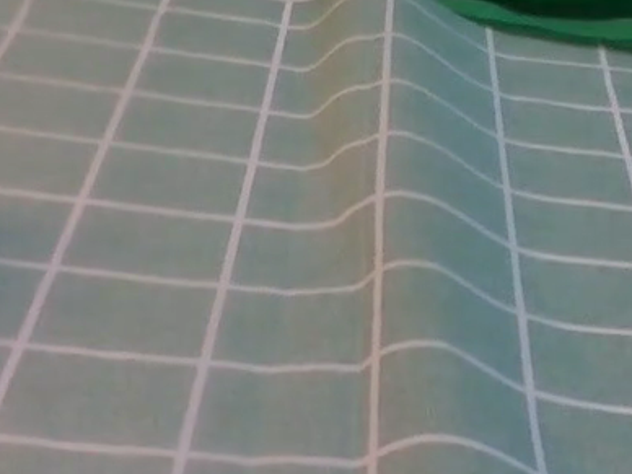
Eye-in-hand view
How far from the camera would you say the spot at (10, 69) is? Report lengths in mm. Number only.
557

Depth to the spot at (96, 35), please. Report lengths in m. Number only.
0.59

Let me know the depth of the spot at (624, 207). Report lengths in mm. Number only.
515

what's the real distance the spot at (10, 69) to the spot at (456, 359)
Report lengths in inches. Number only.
9

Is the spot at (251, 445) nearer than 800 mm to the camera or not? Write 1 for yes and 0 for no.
1

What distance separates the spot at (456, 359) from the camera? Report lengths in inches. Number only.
16

